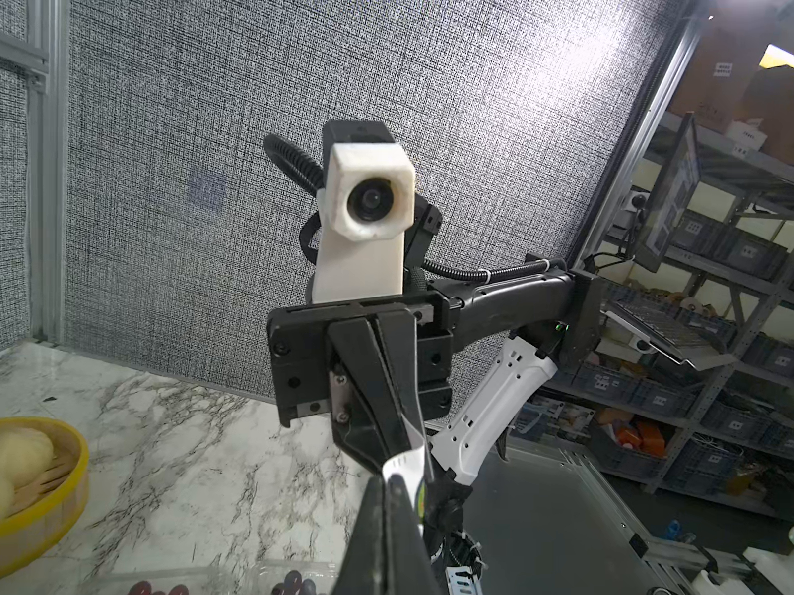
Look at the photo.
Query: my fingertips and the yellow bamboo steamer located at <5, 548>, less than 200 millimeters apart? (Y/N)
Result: N
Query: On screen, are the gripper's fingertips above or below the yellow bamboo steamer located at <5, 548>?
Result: above
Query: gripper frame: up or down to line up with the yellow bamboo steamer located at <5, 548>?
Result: down
